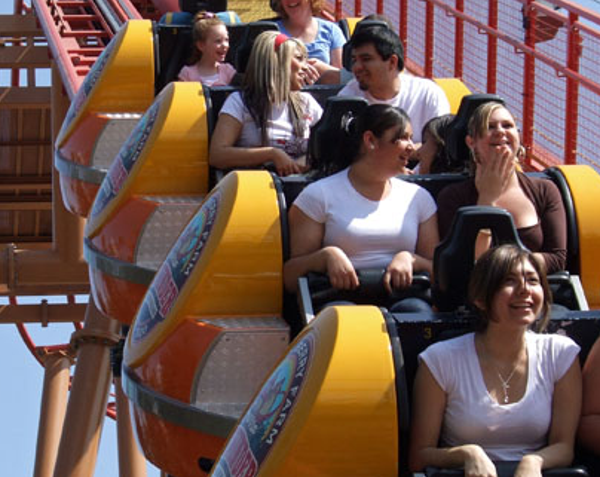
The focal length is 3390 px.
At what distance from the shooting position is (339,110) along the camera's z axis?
9.62 metres

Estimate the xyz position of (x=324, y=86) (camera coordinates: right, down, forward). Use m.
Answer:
(0.09, -0.56, 12.58)

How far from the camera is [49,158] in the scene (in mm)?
22366

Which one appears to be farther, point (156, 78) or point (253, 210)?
point (156, 78)

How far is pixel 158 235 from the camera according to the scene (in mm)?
11223

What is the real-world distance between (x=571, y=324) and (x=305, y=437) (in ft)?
3.17

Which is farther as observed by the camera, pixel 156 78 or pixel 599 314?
pixel 156 78

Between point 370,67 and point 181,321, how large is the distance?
237 cm

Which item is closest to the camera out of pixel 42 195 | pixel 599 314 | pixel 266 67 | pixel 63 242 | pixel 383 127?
pixel 599 314

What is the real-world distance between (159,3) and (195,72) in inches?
527

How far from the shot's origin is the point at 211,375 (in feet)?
29.5

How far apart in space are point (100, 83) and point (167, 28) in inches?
17.1

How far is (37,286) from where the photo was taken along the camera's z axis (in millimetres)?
19530

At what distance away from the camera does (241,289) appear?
908 centimetres

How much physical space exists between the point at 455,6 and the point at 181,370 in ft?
26.9

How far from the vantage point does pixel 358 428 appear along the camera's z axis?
658cm

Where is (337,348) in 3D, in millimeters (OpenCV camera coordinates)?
(75, 216, 6671)

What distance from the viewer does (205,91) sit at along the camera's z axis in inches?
464

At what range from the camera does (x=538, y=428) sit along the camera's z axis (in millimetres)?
6736

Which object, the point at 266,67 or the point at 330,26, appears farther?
the point at 330,26

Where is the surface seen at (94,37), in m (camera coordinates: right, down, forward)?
(-1.37, -1.33, 22.50)

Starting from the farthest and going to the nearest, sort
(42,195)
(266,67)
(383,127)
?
(42,195)
(266,67)
(383,127)

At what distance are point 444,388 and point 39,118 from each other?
50.8 feet
